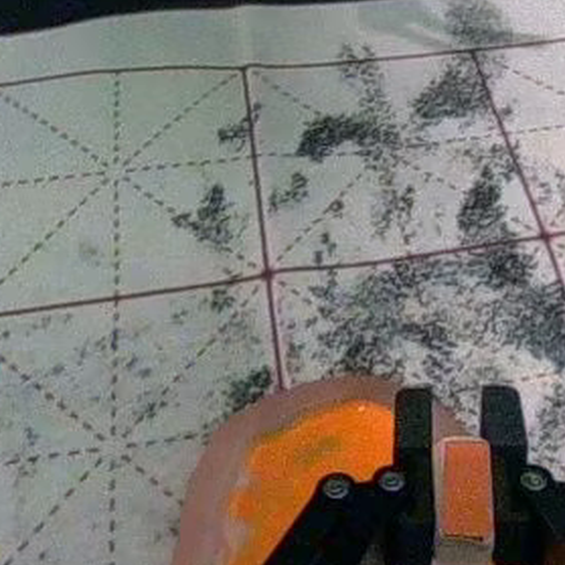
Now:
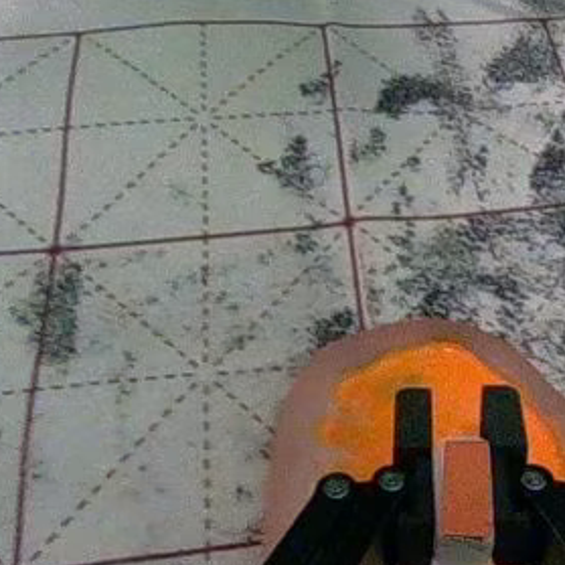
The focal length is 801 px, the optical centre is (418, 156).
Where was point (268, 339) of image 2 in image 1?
[180, 405]
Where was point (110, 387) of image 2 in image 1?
[9, 469]
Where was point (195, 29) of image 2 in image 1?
[109, 78]
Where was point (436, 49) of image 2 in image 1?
[361, 87]
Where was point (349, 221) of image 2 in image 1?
[267, 274]
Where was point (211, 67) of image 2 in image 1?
[125, 117]
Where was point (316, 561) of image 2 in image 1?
on the gripper
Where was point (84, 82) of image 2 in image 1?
out of view
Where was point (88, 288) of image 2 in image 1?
out of view
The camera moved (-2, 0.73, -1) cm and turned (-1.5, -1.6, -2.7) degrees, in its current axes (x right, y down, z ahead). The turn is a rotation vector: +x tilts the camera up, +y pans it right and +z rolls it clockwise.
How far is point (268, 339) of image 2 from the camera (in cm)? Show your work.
Same point in image 1: (180, 405)
Lens distortion: small
With the camera's turn undone = (180, 405) rotated by (1.5, 1.6, 2.7) degrees = (195, 370)
Shift in x = 195 - 268 = -73 px
Pixels from centre = 195 - 418 = -223 px
Depth = (focal length * move right - pixels from centre * move ahead) / shift = (801 * (-2) - (-223) * (-1)) / (-73) = (-1602 - 223) / (-73) = -1825 / (-73) = 25.0 cm
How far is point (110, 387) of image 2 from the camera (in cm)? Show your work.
Same point in image 1: (9, 469)
Lens distortion: small
With the camera's turn undone = (9, 469) rotated by (1.5, 1.6, 2.7) degrees = (27, 422)
Shift in x = 27 - 110 = -83 px
Pixels from centre = 27 - 418 = -391 px
Depth = (focal length * move right - pixels from centre * move ahead) / shift = (801 * (-2) - (-391) * (-1)) / (-83) = (-1602 - 391) / (-83) = -1993 / (-83) = 24.0 cm
